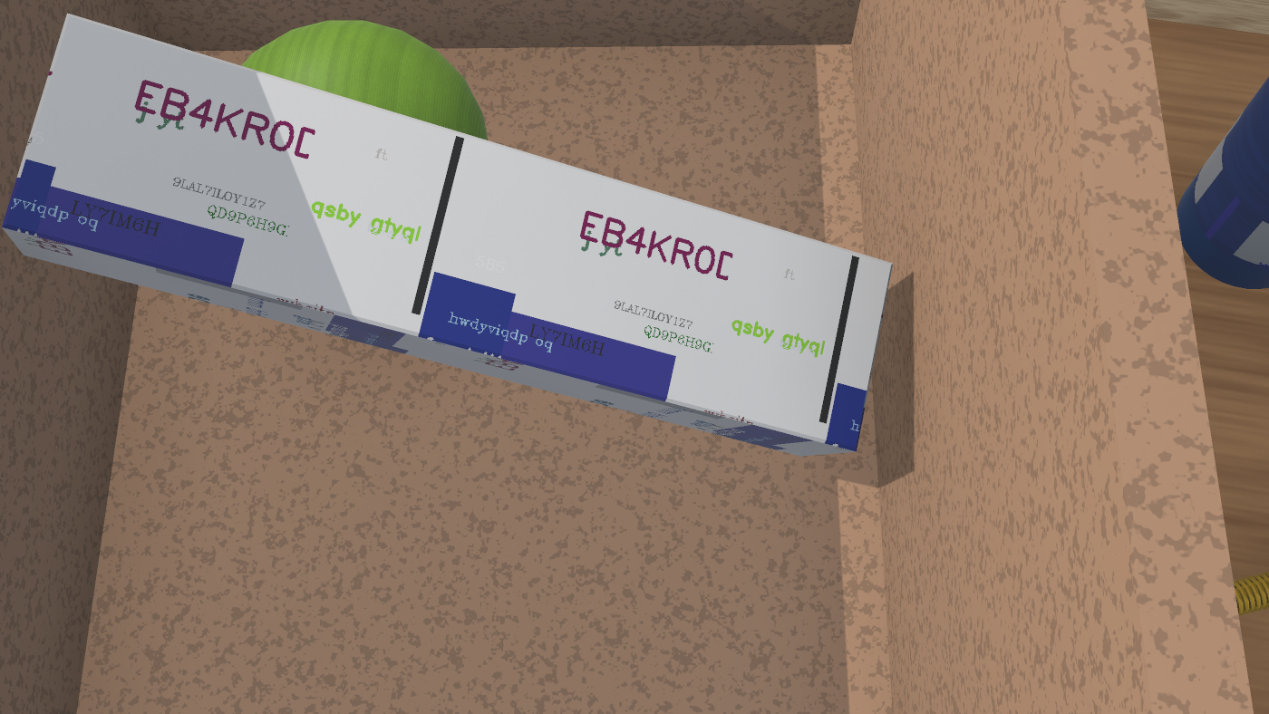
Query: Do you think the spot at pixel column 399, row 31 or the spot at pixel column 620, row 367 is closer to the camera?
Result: spot at pixel column 620, row 367
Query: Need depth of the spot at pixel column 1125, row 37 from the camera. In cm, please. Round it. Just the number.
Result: 22
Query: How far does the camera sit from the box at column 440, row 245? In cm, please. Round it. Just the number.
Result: 32
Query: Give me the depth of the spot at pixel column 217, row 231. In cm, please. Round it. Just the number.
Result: 31
